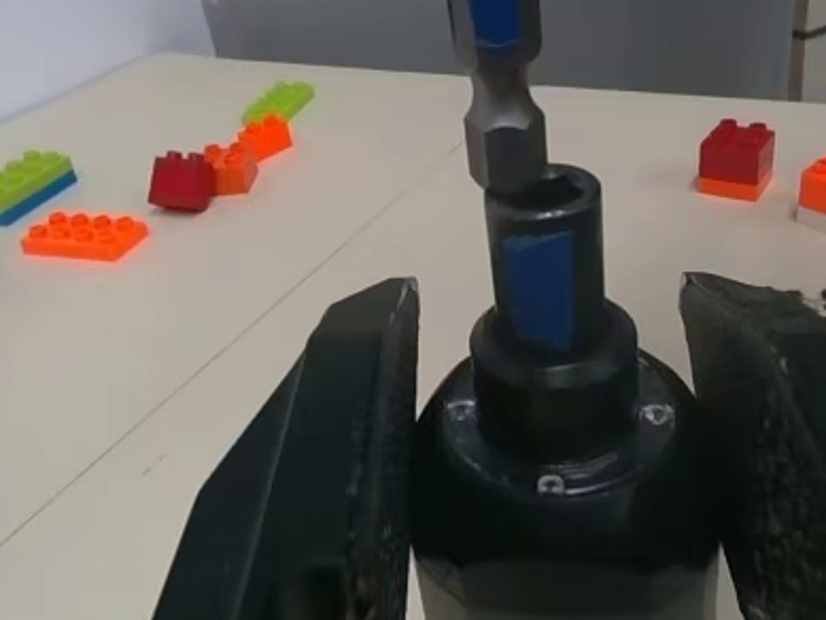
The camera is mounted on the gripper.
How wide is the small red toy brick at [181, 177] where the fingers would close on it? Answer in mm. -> 34 mm
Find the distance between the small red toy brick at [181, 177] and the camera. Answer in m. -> 0.449 m
